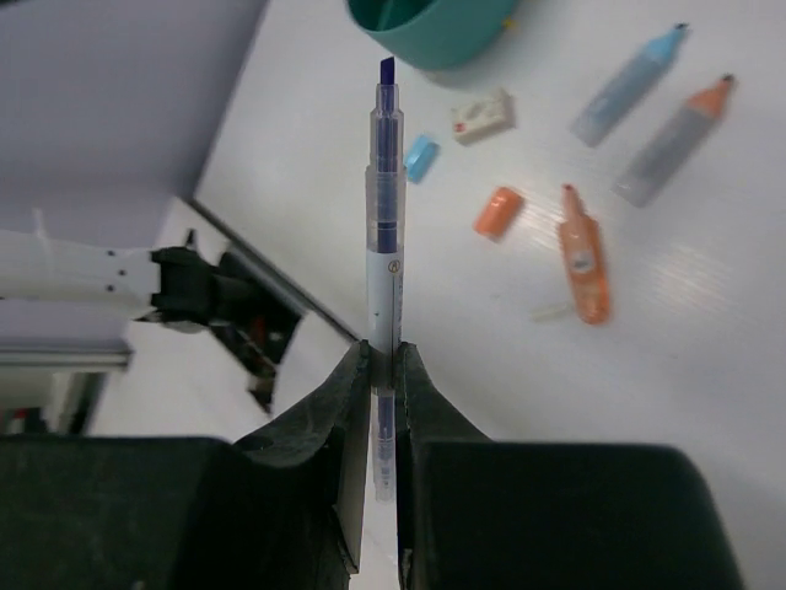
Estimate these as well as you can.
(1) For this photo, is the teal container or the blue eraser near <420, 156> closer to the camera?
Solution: The teal container.
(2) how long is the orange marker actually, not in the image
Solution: About 0.114 metres.
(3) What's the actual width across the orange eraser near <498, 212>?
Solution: About 0.029 metres.
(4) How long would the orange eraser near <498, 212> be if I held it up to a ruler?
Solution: About 0.045 metres.
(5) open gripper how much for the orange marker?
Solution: About 0.028 metres.
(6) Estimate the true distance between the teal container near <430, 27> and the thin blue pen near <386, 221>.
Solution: About 0.344 metres.
